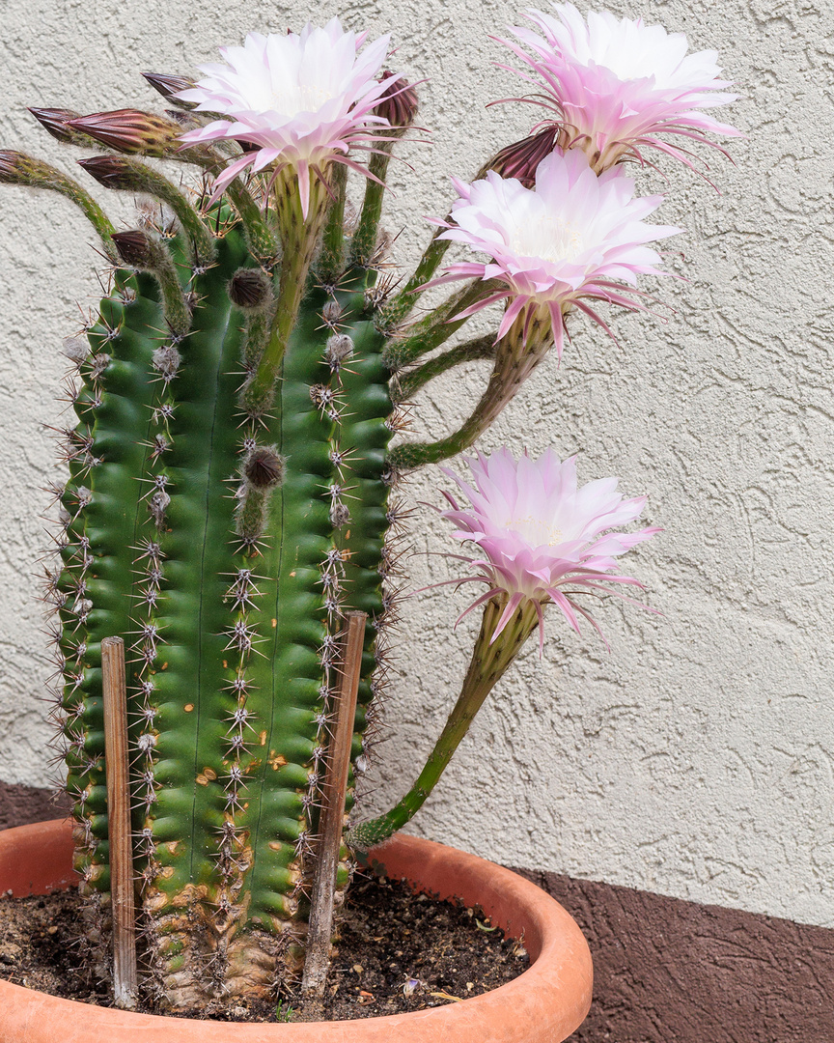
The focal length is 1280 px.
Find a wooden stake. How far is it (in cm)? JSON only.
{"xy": [333, 803], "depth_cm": 62.0}
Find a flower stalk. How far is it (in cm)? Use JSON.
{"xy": [458, 717], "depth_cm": 67.1}
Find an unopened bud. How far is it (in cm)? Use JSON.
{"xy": [131, 131], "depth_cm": 54.1}
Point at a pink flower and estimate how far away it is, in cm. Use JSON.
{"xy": [554, 239], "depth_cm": 56.3}
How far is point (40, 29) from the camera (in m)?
0.897
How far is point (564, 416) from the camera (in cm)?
85.6
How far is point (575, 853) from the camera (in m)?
0.851
